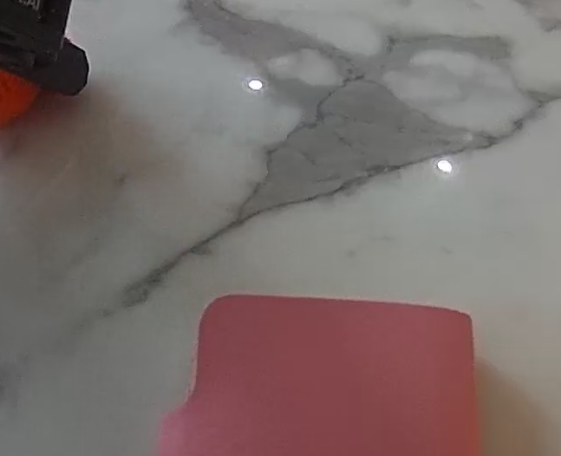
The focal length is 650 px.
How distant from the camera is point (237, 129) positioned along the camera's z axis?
223 millimetres

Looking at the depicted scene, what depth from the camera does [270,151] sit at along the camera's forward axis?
21.6 centimetres

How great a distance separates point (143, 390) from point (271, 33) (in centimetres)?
14.9

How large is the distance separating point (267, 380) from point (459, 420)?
4.0cm

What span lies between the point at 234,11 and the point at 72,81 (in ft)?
0.257

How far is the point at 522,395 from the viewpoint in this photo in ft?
0.526

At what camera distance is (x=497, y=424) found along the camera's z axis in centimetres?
15.7

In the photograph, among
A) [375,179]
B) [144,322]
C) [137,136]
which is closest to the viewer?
[144,322]

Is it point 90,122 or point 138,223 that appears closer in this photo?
point 138,223

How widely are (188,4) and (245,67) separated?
5.3 cm

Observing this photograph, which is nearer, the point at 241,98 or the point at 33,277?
the point at 33,277

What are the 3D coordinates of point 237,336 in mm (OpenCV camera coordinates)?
(-9, 22, 133)

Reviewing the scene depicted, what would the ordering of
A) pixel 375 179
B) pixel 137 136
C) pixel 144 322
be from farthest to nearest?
1. pixel 137 136
2. pixel 375 179
3. pixel 144 322

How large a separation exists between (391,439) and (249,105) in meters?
0.142

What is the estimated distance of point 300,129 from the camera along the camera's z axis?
220 mm

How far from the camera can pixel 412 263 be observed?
186 mm

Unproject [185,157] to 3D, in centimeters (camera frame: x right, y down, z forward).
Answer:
(-3.2, -2.4, 21.8)

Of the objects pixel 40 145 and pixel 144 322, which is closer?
pixel 144 322

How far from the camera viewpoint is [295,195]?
0.670 ft

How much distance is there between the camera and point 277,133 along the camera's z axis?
0.220m

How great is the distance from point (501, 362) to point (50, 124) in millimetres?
180

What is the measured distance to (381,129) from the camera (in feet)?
0.711

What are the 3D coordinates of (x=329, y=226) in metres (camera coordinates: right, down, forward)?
(0.014, 0.000, 0.196)
